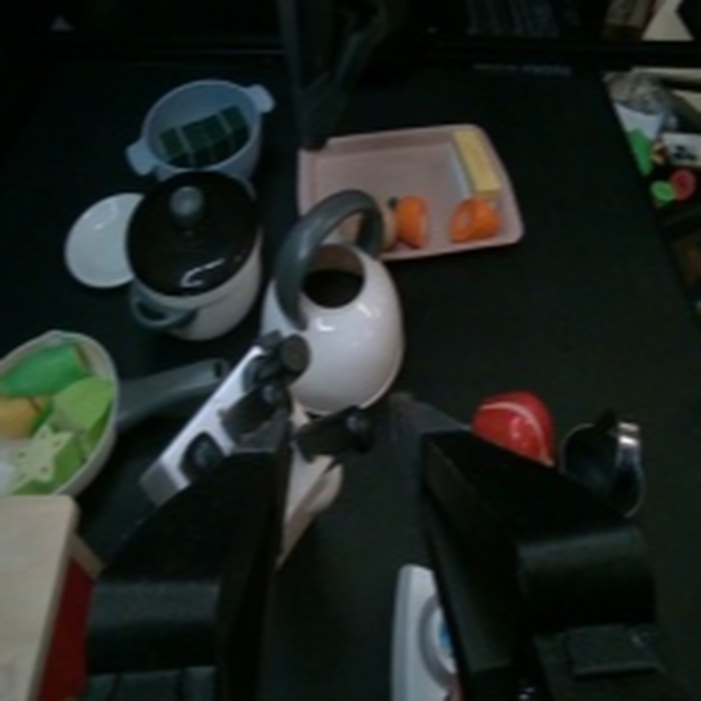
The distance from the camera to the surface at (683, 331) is 41.4 centimetres.
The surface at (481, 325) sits 41.3 centimetres from the camera.
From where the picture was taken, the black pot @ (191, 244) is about 36.2 centimetres away.
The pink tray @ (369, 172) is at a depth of 49.1 centimetres.
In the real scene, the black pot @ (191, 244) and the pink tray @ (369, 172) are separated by 20.3 centimetres, point to point.
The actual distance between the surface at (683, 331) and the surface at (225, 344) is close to 38.2 centimetres.
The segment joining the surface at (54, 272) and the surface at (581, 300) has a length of 46.6 centimetres.
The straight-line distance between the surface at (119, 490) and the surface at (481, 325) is 29.7 centimetres.
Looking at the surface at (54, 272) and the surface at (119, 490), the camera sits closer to the surface at (119, 490).
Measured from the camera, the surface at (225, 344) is 39.7 centimetres away.
